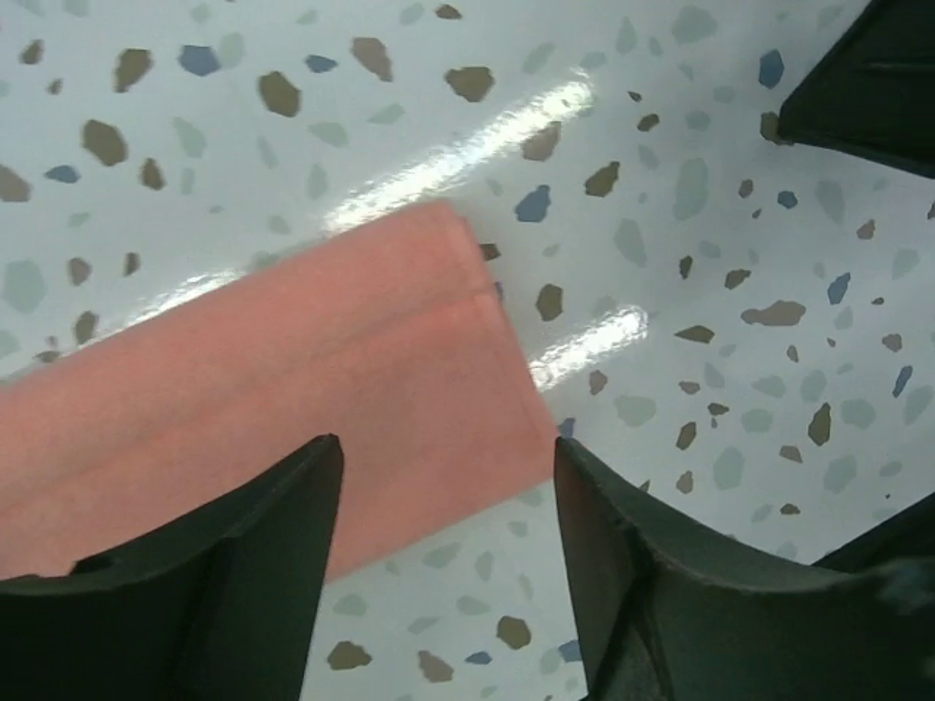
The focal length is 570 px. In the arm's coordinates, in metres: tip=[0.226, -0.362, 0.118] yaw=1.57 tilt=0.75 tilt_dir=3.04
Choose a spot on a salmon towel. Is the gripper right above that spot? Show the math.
Salmon towel: at (374, 339)
Where the gripper would land: (434, 396)
Offset right in the picture ≈ -0.023 m
Offset up in the picture ≈ 0.023 m
Picture right, in the arm's axes = (cos(yaw), sin(yaw)) = (cos(1.57), sin(1.57)) = (0.001, 1.000)
Picture up, in the arm's axes = (-sin(yaw), cos(yaw)) = (-1.000, 0.001)
Move = offset right × picture right + offset up × picture up = -0.023 × (0.001, 1.000) + 0.023 × (-1.000, 0.001) = (-0.023, -0.023) m
New position = tip + move = (0.226, -0.362) + (-0.023, -0.023) = (0.203, -0.385) m
Distance to move = √((-0.023)² + (-0.023)²) = 0.033 m
Lined up (within 0.02 m)? 0.033 ≥ 0.02, so no
